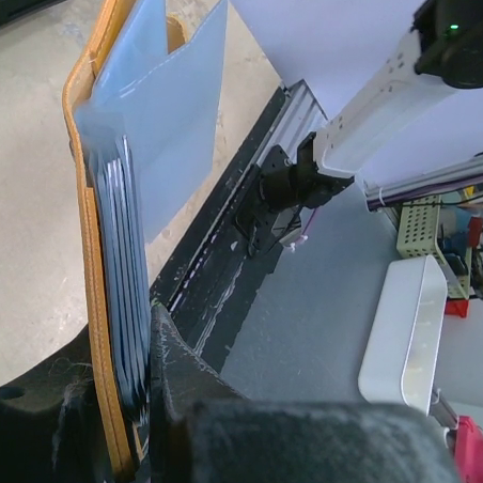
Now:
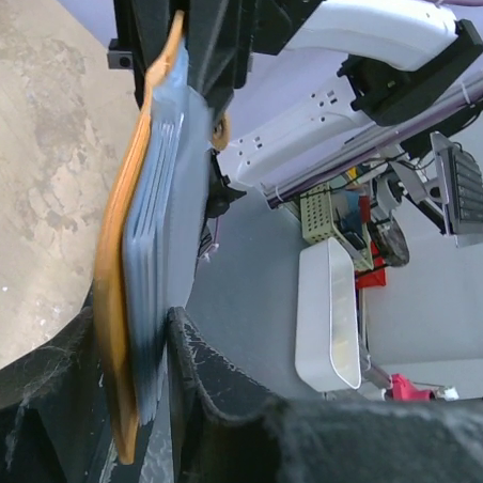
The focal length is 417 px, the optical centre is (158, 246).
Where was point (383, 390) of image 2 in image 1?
[445, 429]
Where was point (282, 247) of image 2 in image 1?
[372, 254]
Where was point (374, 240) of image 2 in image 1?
[471, 268]
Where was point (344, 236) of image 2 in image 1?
[445, 257]
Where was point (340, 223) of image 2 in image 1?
[442, 242]
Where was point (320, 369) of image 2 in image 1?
[386, 390]
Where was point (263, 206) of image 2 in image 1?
[361, 206]
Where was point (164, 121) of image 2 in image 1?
moved
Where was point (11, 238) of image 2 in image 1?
hidden
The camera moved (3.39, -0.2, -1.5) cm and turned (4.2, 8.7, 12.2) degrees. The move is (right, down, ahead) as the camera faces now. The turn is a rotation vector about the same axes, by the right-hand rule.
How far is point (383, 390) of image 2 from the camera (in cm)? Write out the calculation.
In image 1: (445, 429)
Lens distortion: too large to triangulate
Depth by eye ≈ 98.5 cm
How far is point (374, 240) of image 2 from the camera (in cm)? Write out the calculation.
In image 1: (471, 268)
Lens distortion: too large to triangulate
Depth by eye ≈ 196.0 cm
